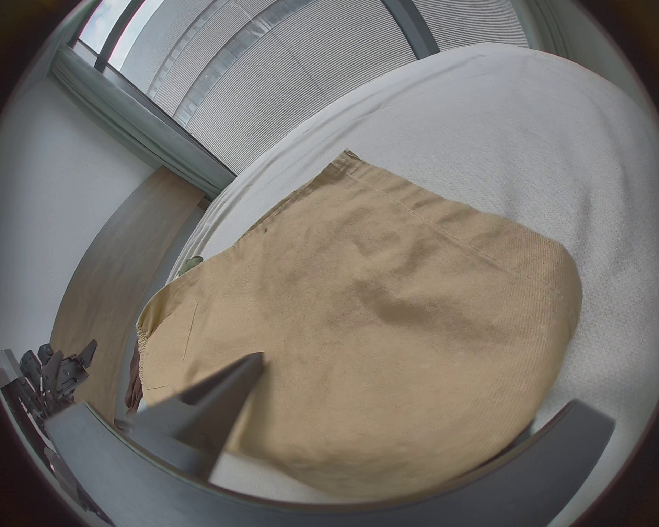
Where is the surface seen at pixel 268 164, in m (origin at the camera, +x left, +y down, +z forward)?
(0.167, -0.275, 0.438)

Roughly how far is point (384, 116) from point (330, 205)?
7.23 inches

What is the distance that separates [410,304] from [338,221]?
0.256 feet

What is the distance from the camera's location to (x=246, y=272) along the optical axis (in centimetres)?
16.6

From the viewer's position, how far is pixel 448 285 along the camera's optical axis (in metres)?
0.066

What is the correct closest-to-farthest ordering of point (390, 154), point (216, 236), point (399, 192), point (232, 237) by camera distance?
point (399, 192), point (390, 154), point (232, 237), point (216, 236)

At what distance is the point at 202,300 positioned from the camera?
0.645 ft

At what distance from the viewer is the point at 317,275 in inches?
4.36

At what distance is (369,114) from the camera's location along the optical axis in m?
0.237

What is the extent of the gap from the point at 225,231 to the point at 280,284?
328mm

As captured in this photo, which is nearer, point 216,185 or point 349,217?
point 349,217

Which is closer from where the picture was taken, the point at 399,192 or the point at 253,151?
the point at 399,192

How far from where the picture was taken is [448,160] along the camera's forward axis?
4.03 inches

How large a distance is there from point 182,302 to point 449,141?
38.1 centimetres

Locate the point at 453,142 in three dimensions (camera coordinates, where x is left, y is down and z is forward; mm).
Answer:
(-100, -98, 107)

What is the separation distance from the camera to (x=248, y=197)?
383mm

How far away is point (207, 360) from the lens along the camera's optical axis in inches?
4.46

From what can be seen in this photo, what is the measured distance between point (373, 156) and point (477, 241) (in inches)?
5.48

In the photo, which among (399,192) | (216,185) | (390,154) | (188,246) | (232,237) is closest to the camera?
(399,192)

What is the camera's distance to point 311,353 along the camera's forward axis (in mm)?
85

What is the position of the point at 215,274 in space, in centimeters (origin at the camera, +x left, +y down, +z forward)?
(15.1, 1.3, 21.3)

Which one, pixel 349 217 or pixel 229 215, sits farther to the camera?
pixel 229 215

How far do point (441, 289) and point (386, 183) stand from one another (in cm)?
9.2
